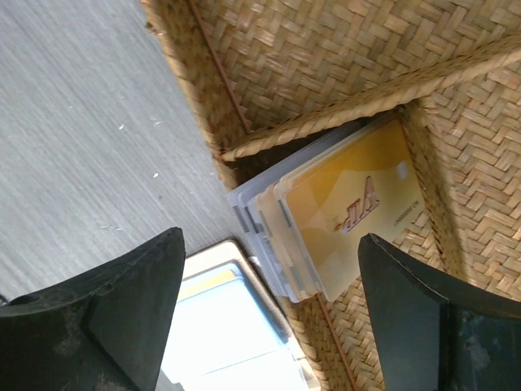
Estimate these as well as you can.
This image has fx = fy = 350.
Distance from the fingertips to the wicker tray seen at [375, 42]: 11 cm.
